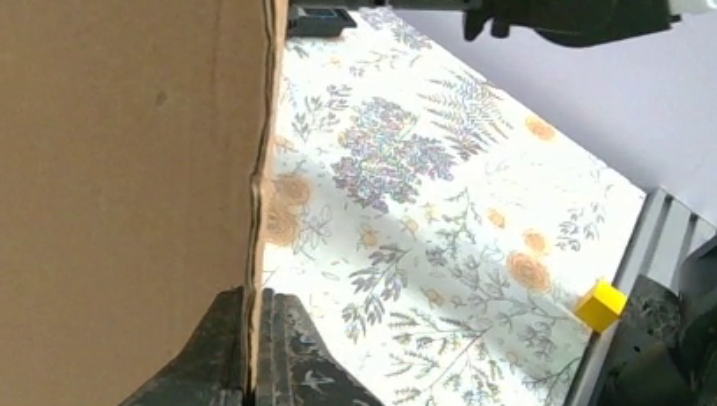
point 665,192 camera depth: 0.808 metres
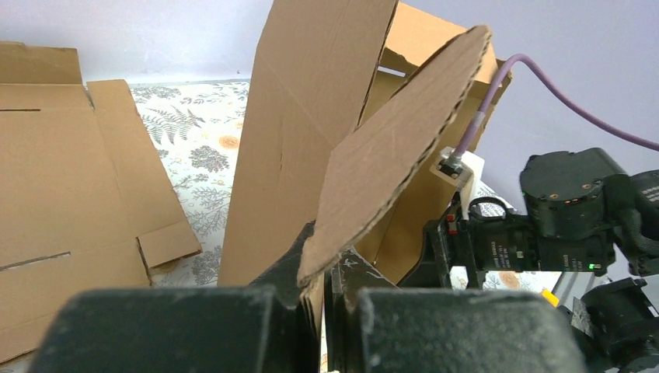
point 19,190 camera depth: 0.371 metres
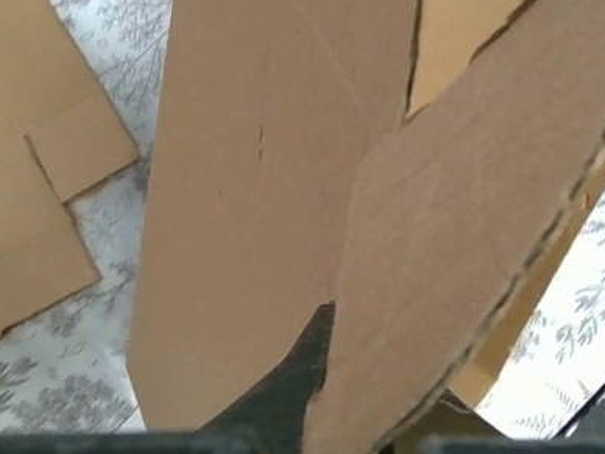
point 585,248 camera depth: 0.495 metres
